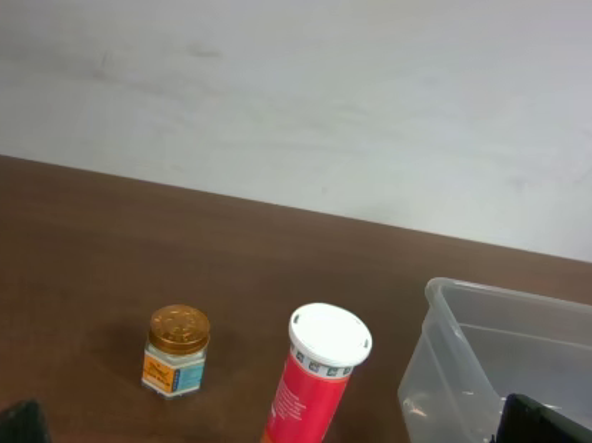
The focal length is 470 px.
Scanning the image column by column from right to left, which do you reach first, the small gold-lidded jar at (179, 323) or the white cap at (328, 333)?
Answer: the white cap
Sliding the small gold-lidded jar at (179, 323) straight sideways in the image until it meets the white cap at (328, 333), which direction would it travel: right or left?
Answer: right
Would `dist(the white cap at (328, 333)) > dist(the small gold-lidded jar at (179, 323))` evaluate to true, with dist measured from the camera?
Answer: no
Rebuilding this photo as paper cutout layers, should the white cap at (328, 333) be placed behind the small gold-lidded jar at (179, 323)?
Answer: no
